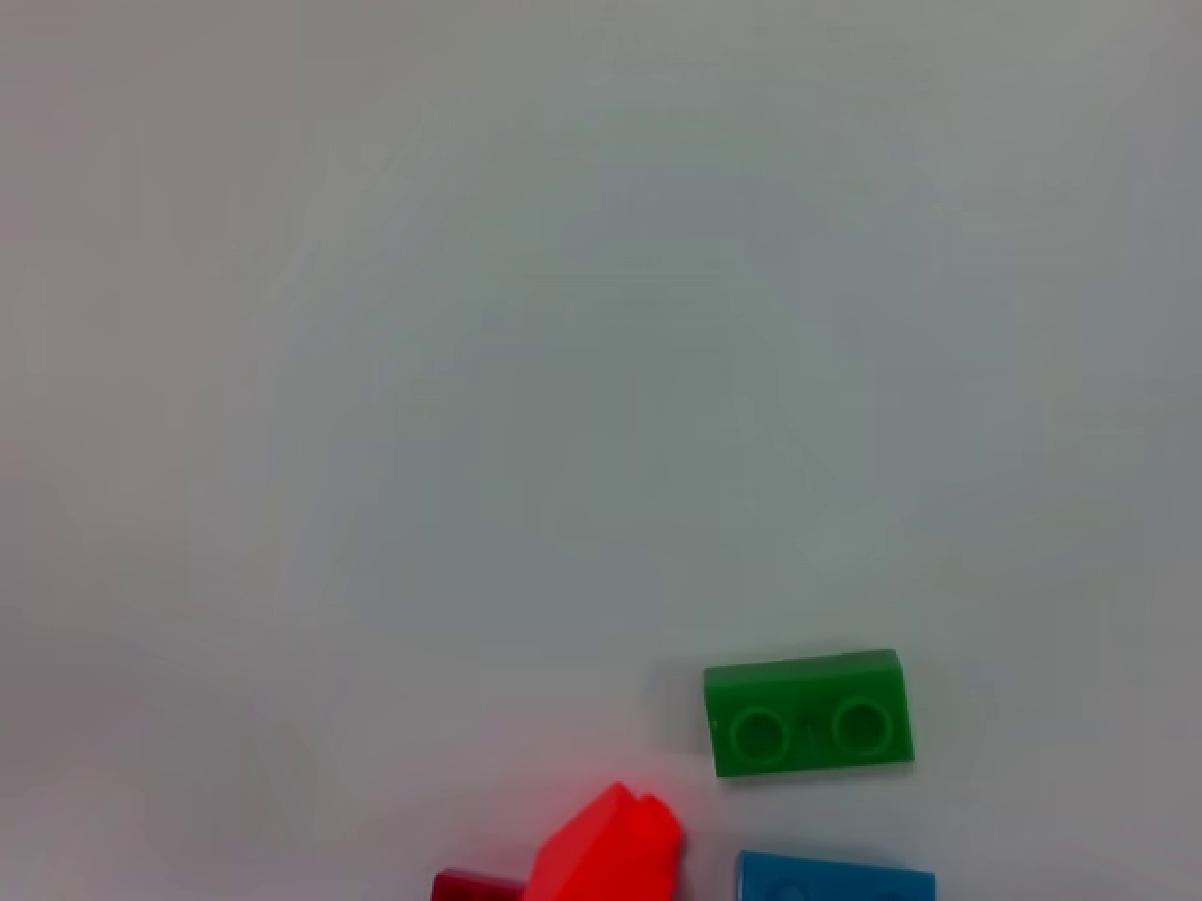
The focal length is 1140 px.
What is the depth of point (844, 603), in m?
0.187
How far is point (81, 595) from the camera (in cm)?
20.2
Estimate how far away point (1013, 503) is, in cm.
18.2
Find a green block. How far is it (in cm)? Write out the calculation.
Location: (816, 712)
Opposite edges: (709, 725), (905, 704)
Apparent span = √((905 - 709)² + (725 - 704)²) = 197 px
True span ≈ 3.0 cm
Depth = focal length · true span / apparent span = 1140 · 3.0 / 197 = 17.4 cm
